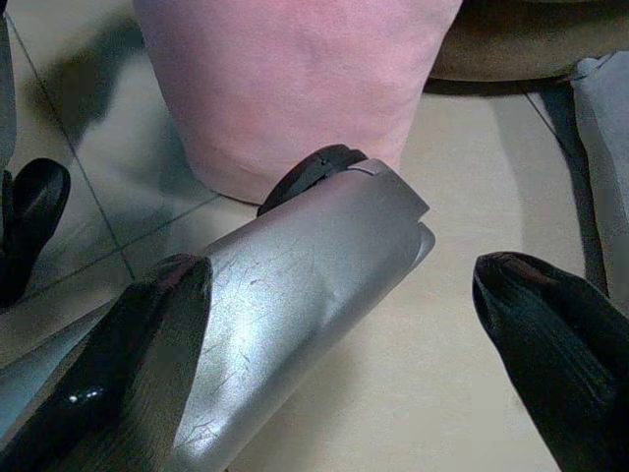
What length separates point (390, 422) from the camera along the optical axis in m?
0.495

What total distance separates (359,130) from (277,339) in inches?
9.13

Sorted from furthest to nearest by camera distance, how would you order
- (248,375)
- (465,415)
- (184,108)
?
(465,415) → (184,108) → (248,375)

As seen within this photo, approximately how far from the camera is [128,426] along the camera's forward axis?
0.061 metres

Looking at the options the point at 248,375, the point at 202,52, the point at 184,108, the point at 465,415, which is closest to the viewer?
the point at 248,375

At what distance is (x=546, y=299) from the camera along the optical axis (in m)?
0.073

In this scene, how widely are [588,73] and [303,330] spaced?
0.570m

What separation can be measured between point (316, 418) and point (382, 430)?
0.083 m

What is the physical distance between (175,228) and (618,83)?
606 millimetres

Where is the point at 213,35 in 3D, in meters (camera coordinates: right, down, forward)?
(-0.066, -0.129, 0.260)

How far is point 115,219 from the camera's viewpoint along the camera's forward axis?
0.563 metres

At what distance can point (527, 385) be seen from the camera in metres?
0.084

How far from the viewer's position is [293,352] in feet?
0.434

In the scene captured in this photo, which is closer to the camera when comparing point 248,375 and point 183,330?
point 183,330

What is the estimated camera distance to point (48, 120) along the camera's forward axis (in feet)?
1.962

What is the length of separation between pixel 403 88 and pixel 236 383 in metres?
0.245

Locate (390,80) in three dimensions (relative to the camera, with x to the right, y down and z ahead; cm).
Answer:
(5.4, -10.7, 27.9)

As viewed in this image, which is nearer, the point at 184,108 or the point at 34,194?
the point at 184,108

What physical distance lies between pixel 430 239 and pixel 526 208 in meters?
0.445

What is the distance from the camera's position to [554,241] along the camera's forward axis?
1.801ft

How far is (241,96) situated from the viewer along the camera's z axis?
300 millimetres

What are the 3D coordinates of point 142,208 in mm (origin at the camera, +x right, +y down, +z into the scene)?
(-245, -33, 566)

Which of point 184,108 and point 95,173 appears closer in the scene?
point 184,108
